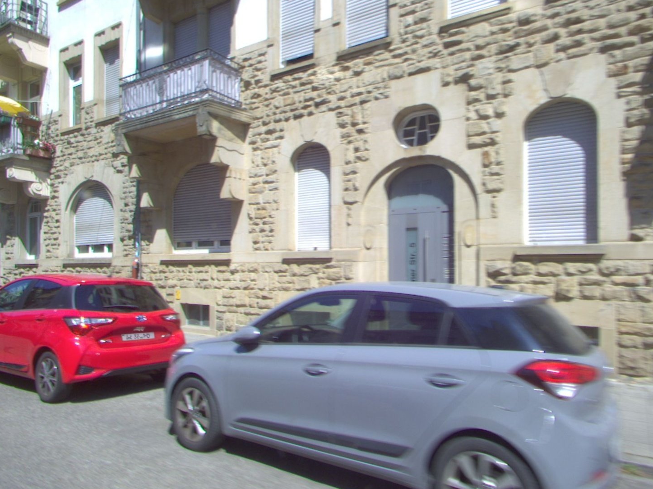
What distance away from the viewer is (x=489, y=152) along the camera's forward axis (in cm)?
669

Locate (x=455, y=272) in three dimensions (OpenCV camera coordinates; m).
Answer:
(2.14, 0.44, 7.21)

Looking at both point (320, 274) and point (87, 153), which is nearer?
point (320, 274)

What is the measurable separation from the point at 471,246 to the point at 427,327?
306 centimetres

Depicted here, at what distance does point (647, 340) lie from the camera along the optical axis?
213 inches

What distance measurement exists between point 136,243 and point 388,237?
23.2 feet

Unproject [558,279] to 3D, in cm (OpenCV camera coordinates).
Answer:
(326, 48, 601)

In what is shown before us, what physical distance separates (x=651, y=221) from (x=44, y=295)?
26.4 feet

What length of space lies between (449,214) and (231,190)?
4.46 metres

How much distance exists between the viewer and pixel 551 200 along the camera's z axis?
634 centimetres

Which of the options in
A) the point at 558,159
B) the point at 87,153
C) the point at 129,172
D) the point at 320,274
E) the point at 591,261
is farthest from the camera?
the point at 87,153

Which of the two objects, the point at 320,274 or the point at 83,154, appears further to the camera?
the point at 83,154

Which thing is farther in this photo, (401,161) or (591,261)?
(401,161)

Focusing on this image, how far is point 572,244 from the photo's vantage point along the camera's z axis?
6425 mm

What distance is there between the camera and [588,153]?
6087 millimetres

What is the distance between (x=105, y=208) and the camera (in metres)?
12.9

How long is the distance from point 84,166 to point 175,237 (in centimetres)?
422

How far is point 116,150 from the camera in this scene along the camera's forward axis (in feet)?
40.2

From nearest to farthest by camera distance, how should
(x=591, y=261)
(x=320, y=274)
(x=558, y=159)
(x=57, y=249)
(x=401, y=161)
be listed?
(x=591, y=261), (x=558, y=159), (x=401, y=161), (x=320, y=274), (x=57, y=249)

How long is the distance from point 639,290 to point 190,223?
9.18 metres

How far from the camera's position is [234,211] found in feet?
32.0

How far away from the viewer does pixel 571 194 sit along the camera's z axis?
6.21 meters

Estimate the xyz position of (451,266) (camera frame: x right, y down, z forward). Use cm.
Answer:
(210, 36, 724)
